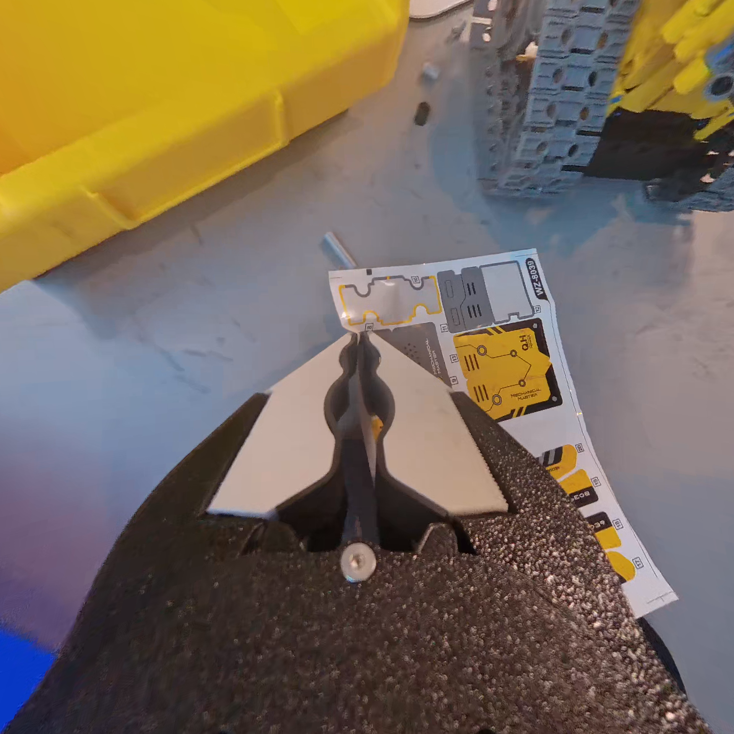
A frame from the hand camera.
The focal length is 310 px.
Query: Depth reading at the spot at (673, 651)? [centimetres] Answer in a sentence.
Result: The spot at (673, 651) is at a depth of 16.9 cm.
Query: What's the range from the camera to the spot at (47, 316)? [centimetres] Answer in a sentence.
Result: Judging by eye, the spot at (47, 316) is 14.2 cm from the camera.
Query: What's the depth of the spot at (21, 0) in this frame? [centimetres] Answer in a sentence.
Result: Seen from the camera, the spot at (21, 0) lies at a depth of 15.1 cm.
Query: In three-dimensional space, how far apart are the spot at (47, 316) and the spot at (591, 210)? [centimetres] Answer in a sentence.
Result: The 3D distance between the spot at (47, 316) and the spot at (591, 210) comes to 30.1 cm.
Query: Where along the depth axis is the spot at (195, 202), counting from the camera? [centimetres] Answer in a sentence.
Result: Measured from the camera, the spot at (195, 202) is 15.7 cm away.
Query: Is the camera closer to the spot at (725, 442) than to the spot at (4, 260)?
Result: No
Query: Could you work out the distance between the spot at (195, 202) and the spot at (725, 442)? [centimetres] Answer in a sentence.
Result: The distance from the spot at (195, 202) to the spot at (725, 442) is 33.3 cm.
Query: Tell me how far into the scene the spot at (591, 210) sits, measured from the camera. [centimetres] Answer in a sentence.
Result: The spot at (591, 210) has a depth from the camera of 19.1 cm.
